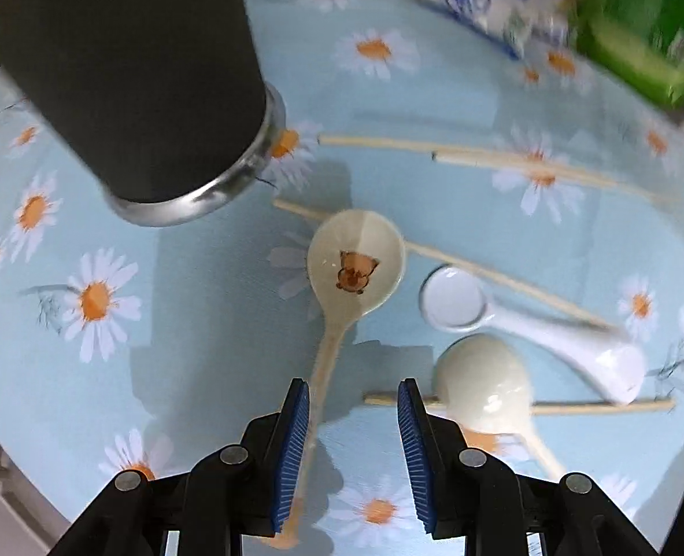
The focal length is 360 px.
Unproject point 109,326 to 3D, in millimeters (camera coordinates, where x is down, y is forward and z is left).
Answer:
(23, 157, 122)

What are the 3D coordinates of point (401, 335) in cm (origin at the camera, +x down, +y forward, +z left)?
(2.5, 15.5, -2.6)

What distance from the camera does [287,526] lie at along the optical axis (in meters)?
0.130

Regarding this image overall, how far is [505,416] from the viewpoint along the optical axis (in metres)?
0.134

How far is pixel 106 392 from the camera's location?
5.80 inches

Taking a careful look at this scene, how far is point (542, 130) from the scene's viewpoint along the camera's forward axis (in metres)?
0.191

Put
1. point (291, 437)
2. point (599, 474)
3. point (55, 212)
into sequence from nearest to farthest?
point (291, 437) < point (599, 474) < point (55, 212)

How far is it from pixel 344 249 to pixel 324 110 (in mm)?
90

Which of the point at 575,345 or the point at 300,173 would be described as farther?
the point at 300,173

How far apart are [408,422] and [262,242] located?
109 mm

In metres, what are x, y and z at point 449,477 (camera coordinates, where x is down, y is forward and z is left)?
(0.045, 0.069, -0.024)

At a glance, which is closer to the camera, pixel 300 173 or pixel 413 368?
pixel 413 368

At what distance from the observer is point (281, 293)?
16.1cm

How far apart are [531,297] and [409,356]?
0.227ft

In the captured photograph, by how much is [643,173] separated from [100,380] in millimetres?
373

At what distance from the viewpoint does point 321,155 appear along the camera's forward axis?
0.599 feet

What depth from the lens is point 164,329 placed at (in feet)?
0.515

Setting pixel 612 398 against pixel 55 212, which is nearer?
pixel 612 398

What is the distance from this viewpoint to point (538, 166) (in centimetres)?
18.2

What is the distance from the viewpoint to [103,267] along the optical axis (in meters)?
0.167

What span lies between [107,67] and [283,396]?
0.147m

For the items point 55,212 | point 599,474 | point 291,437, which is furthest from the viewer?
point 55,212

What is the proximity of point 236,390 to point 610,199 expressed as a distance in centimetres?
24.2
